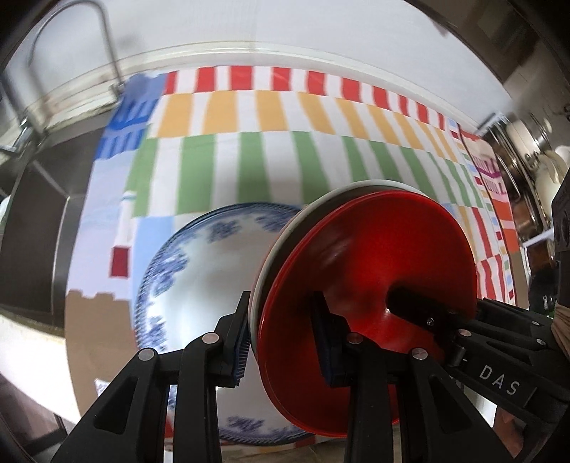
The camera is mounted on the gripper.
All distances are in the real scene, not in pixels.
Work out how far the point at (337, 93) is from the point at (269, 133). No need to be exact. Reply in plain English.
The distance is about 8in.
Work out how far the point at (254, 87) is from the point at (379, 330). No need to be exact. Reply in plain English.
The distance is about 15in.
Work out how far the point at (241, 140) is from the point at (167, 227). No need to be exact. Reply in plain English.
The distance is about 5in.
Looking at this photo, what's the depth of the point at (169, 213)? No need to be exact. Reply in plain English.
It's about 8in away.
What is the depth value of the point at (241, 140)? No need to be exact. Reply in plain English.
It's roughly 10in from the lens.
